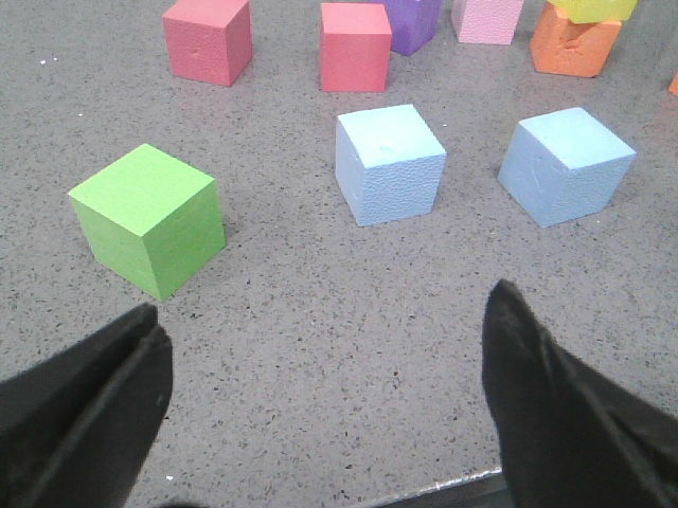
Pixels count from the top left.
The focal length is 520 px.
The camera's distance to the spot at 219,123 comes out to 463 millimeters.
The difference in camera distance, the spot at 426,300 minus the green cube seen at 149,219, is 48 millimeters.
The spot at 614,64 sits 576 millimeters from the camera.
Looking through the camera, the spot at 554,34 is about 522 millimeters away.
